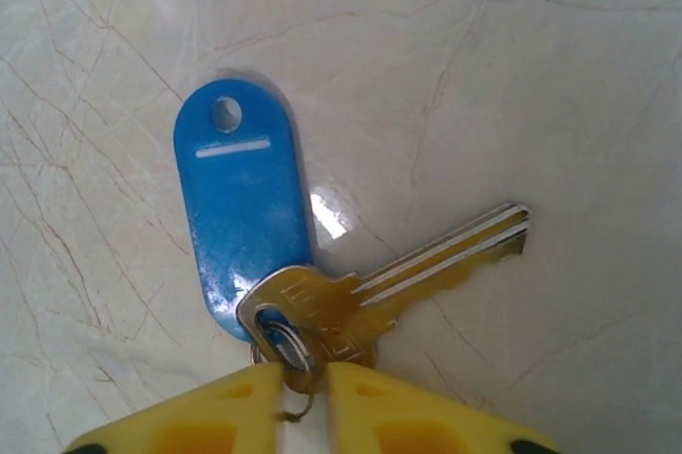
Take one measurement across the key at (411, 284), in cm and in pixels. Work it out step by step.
Physical size ≈ 5.0 cm
Opposite edges: (258, 344), (524, 241)
Size in pixels = √((524 - 258)² + (344 - 241)²) = 285 px
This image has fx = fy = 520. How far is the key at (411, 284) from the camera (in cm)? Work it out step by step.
Distance from the camera = focal length × physical size / size in pixels = 520 × 5.0 / 285 = 9.1 cm
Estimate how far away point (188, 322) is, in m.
0.107
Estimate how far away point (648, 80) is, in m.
0.066
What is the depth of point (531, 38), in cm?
7.1
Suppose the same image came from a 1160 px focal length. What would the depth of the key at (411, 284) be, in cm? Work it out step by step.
Distance from the camera = focal length × physical size / size in pixels = 1160 × 5.0 / 285 = 20.4 cm
